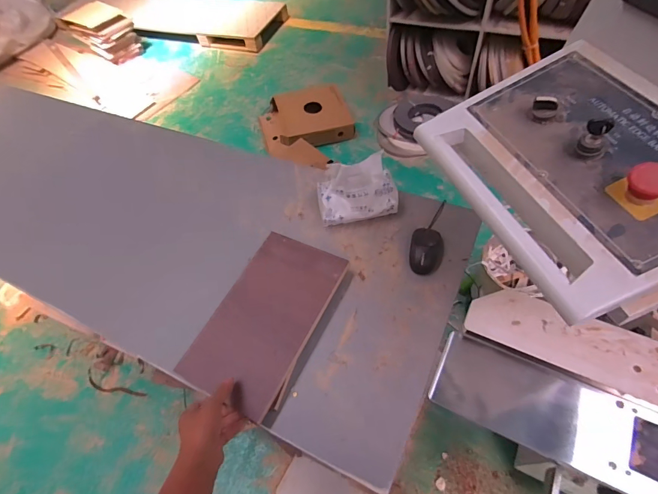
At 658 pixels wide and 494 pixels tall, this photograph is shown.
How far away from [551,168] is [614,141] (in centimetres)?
7.2

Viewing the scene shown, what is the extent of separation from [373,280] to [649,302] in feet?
1.47

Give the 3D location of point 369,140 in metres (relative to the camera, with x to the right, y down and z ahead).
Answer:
(0.245, -0.654, 2.293)

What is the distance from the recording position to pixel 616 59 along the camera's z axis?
1.579 ft

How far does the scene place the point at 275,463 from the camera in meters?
1.35

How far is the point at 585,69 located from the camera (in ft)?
1.61

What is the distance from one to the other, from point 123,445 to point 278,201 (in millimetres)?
1279

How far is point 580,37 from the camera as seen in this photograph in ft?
1.68

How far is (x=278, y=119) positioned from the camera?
2261 millimetres

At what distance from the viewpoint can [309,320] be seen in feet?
2.25

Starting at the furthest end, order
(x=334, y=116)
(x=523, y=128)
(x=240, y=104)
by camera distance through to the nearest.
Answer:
1. (x=240, y=104)
2. (x=334, y=116)
3. (x=523, y=128)

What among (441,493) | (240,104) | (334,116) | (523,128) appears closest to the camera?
(523,128)

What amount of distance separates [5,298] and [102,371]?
0.77m

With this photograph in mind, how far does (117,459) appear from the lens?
4.638 feet

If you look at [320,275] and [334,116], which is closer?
[320,275]

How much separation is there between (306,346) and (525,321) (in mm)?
390

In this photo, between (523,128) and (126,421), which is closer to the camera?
(523,128)

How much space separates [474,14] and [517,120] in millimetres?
1739

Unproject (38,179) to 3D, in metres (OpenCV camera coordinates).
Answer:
(-0.822, -0.191, 1.015)

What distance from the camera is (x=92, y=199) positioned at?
1.01 m

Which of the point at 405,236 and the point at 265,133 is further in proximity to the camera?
the point at 265,133

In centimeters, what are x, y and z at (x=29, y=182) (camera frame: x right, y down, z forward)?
(-84.7, -18.2, 101.3)

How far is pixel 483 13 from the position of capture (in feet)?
6.01
